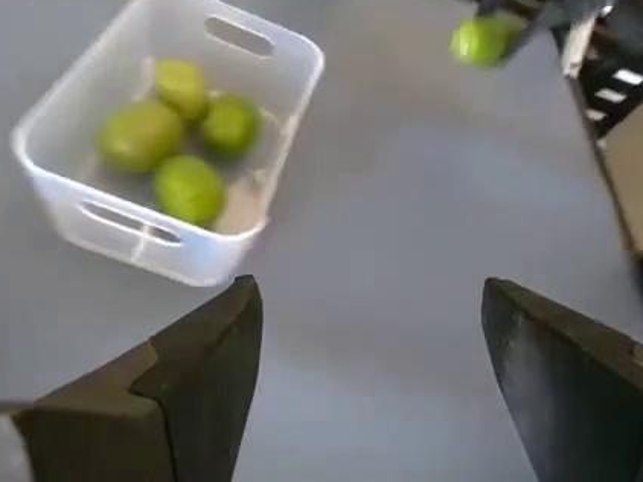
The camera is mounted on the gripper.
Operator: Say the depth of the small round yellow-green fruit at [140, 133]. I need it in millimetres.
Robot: 332
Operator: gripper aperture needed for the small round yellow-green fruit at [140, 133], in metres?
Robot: 0.057
